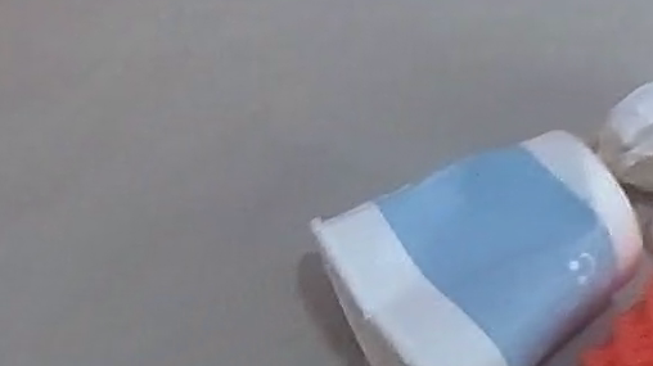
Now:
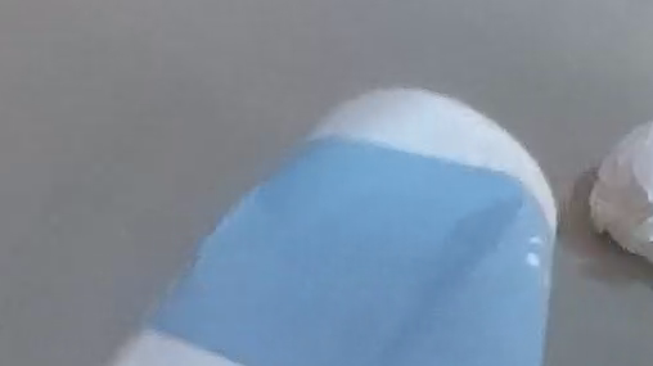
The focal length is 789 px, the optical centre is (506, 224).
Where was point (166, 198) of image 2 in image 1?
[315, 199]
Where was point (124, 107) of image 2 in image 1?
[272, 151]
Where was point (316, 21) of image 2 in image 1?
[392, 79]
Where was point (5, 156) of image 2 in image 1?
[196, 192]
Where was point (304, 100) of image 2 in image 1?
[394, 129]
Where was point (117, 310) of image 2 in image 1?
[297, 265]
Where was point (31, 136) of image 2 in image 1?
[211, 178]
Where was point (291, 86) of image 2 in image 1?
[384, 122]
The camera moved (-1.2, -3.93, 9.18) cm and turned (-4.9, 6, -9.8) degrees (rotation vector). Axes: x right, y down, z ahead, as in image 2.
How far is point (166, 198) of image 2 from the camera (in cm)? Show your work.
In image 1: (315, 199)
Lens distortion: too large to triangulate
Estimated depth ~ 17.1 cm
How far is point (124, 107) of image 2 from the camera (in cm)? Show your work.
In image 1: (272, 151)
Lens distortion: too large to triangulate
Estimated depth ~ 18.6 cm
